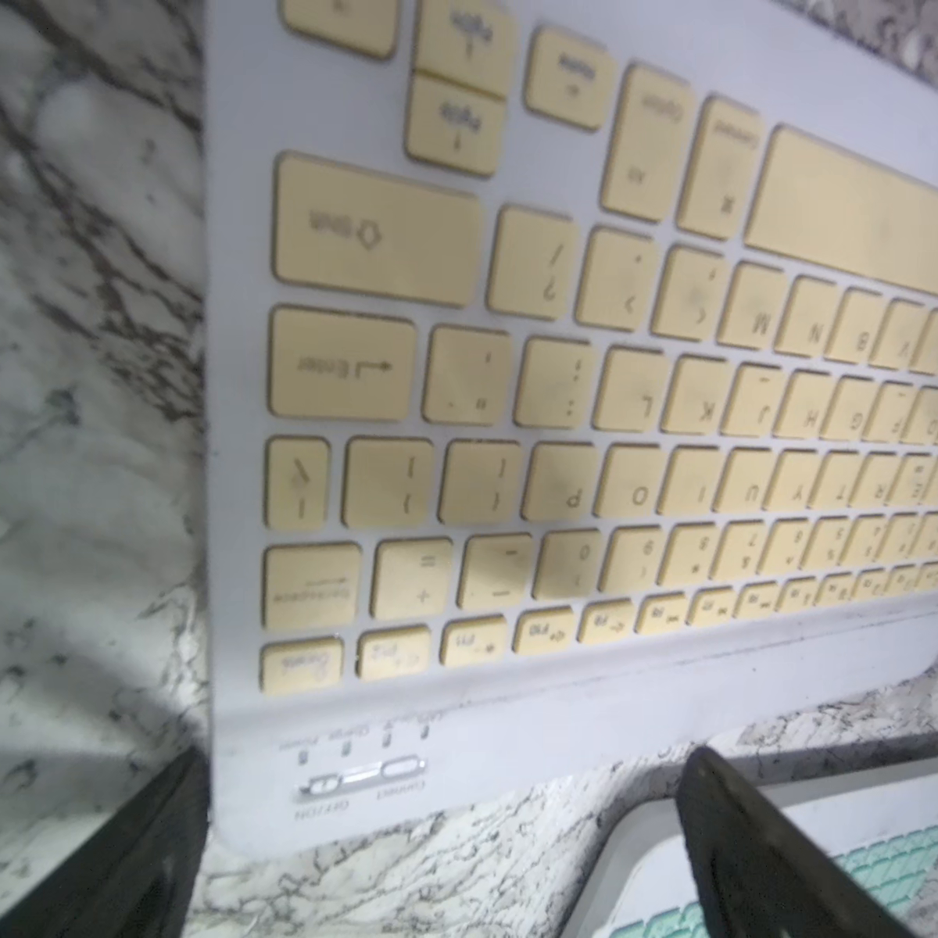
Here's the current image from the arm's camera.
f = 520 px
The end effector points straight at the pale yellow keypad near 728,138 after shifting 50 mm to the right and 96 mm up.
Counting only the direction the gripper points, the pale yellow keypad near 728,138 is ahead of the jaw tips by 42 mm.
